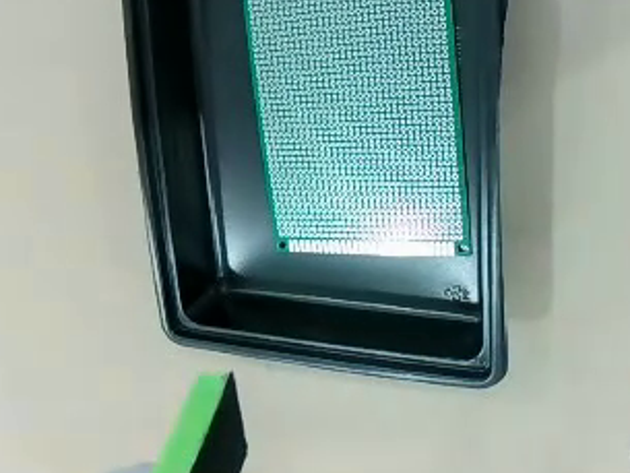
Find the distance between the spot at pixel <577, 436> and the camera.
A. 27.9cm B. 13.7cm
A
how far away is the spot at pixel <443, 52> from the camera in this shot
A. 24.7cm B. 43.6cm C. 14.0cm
A
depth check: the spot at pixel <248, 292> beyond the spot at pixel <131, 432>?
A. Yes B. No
B
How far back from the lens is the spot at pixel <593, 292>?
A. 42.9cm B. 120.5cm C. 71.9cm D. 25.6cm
D
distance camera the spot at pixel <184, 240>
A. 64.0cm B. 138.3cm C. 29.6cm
C
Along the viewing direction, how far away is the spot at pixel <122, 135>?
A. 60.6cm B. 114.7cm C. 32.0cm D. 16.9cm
C
